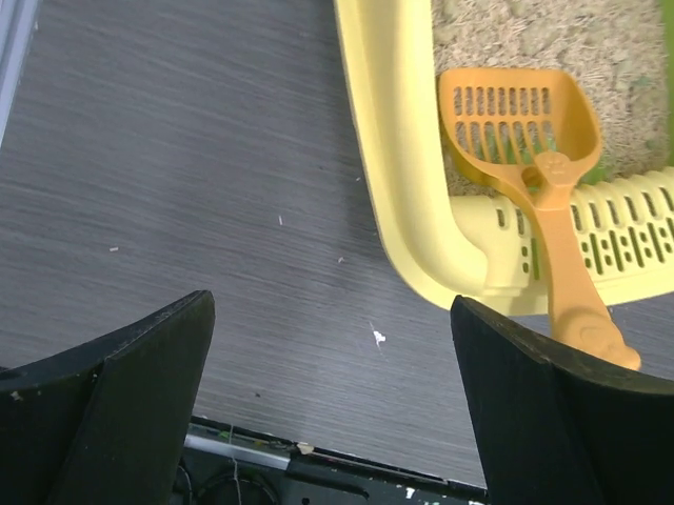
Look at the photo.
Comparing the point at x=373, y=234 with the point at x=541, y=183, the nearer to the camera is the point at x=541, y=183.
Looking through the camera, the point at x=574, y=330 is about 20.5 cm away.
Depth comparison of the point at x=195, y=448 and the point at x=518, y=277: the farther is the point at x=195, y=448.
